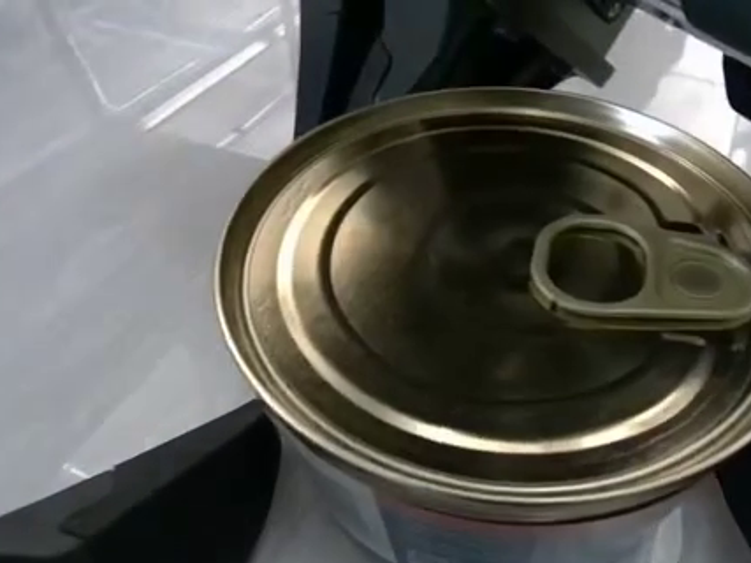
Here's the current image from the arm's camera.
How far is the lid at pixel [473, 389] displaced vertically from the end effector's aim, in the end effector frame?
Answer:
2.2 centimeters up
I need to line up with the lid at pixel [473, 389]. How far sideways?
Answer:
0.6 centimeters left
